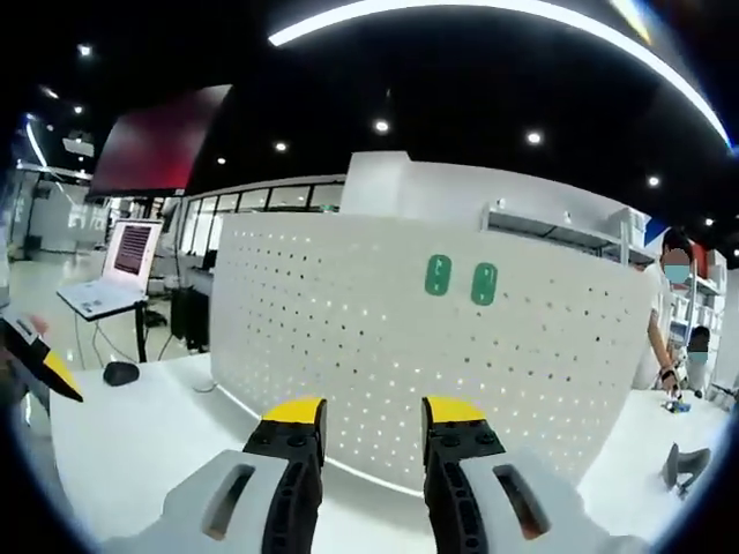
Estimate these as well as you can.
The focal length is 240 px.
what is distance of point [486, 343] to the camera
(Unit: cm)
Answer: 23.6cm.
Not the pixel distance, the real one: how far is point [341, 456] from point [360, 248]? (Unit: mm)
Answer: 306mm.
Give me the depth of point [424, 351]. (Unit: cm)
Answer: 26.2cm.
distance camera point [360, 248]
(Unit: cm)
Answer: 29.4cm.
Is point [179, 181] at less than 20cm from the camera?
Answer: No.
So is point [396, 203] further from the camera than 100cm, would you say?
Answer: Yes.
